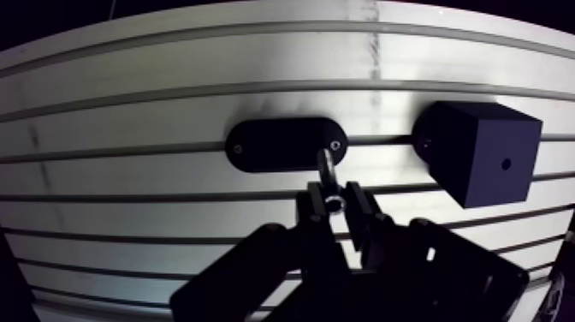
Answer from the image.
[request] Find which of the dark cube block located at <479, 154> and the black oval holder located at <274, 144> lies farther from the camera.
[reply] the black oval holder
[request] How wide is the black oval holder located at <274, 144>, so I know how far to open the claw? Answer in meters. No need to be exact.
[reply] 0.04 m
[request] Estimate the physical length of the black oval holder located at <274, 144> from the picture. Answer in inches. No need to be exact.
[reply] 4 in
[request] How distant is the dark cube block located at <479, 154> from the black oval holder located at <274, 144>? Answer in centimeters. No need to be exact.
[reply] 17 cm
